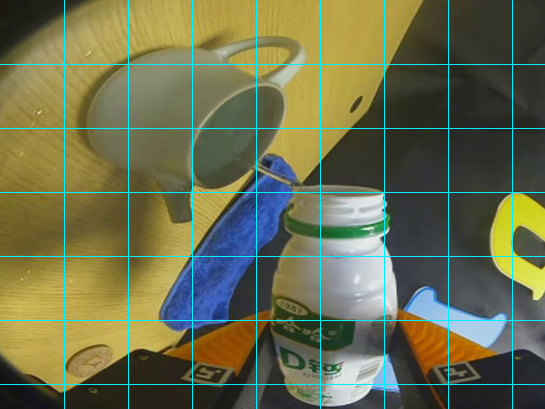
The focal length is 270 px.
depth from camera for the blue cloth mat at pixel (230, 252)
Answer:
13.5 inches
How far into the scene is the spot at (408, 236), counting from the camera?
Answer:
20.7 inches
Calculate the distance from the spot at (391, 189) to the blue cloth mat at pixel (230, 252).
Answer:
17.1 inches
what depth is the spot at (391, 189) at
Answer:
23.7 inches
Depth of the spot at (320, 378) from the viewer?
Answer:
4.1 inches
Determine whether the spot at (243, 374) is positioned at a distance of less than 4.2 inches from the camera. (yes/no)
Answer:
Yes
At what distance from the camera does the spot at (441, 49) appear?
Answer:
28.1 inches
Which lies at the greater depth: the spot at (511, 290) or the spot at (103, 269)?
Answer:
The spot at (511, 290)
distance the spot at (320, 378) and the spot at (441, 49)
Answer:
44.5 inches
